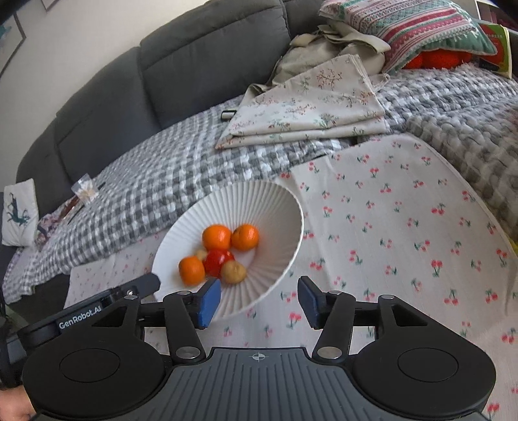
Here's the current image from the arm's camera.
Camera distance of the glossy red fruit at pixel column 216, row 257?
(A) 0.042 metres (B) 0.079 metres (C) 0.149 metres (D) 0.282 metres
D
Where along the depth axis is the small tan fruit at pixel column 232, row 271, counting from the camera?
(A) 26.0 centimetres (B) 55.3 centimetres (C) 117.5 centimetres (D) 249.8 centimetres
A
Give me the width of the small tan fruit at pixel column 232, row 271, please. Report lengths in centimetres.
2.9 centimetres.
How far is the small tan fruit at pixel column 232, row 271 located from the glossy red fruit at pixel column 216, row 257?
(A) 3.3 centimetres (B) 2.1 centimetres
A
